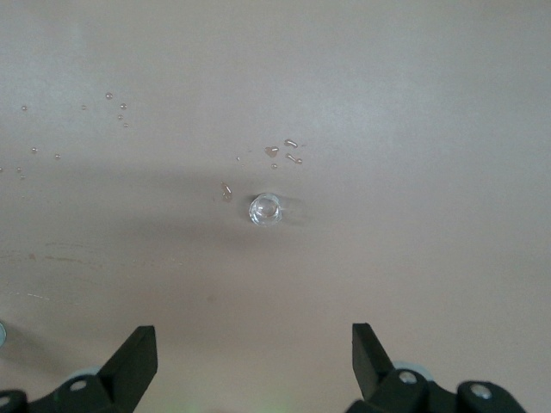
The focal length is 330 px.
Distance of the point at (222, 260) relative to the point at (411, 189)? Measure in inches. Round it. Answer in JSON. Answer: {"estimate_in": 14}
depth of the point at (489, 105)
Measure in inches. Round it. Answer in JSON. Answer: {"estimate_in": 22}
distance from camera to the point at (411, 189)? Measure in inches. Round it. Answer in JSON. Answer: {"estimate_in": 23}
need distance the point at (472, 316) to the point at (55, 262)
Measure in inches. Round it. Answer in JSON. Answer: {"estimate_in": 31}
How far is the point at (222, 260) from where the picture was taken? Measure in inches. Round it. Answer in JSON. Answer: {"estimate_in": 24}
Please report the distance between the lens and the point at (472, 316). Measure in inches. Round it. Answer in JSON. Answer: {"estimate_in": 25}
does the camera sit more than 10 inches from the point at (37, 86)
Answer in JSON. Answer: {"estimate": true}
